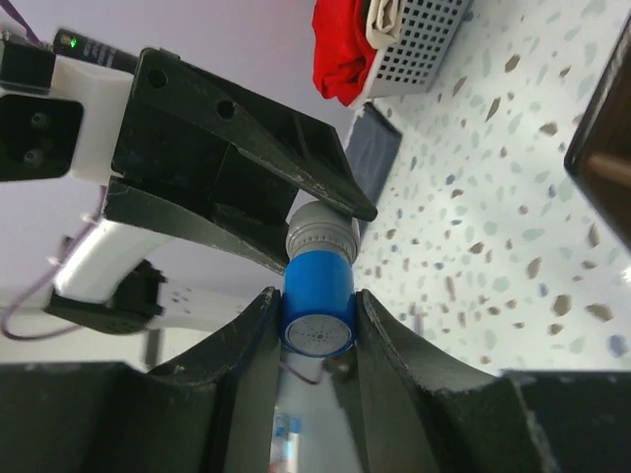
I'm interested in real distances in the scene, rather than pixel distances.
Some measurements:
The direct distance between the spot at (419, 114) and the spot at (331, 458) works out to 0.611m.
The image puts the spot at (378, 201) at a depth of 0.630m.
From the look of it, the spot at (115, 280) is 0.435m from the camera.
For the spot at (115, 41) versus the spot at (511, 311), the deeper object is the spot at (115, 41).
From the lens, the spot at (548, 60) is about 0.343m away.
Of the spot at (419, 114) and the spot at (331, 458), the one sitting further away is the spot at (331, 458).
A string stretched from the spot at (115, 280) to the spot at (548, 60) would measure 0.491m.
